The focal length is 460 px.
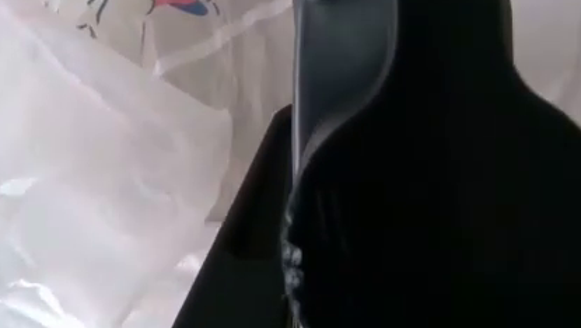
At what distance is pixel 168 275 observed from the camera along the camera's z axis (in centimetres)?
21.2

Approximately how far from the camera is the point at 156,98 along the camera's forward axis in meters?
0.239

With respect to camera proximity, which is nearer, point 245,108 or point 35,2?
point 35,2

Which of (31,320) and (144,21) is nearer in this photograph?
(31,320)

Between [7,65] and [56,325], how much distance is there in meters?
0.106

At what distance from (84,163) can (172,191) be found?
0.041 metres

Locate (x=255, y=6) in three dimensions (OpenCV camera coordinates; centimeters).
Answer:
(-1.9, -9.0, 26.0)

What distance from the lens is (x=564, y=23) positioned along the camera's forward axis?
183 mm

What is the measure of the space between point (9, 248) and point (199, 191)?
0.080m

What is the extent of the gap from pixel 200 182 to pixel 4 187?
8.2 centimetres

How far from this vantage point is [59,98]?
21.6cm

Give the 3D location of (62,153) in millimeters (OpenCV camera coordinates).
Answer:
(-103, -5, 219)

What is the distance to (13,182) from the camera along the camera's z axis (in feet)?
0.686

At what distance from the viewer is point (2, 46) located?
0.635 ft

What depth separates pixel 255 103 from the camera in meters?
0.251

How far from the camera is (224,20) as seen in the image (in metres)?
0.263

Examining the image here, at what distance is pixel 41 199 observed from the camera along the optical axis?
210mm

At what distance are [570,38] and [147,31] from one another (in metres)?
0.217

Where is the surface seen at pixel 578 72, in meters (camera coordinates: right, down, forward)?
(0.125, -0.040, 0.185)

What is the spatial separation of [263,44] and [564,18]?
5.96 inches
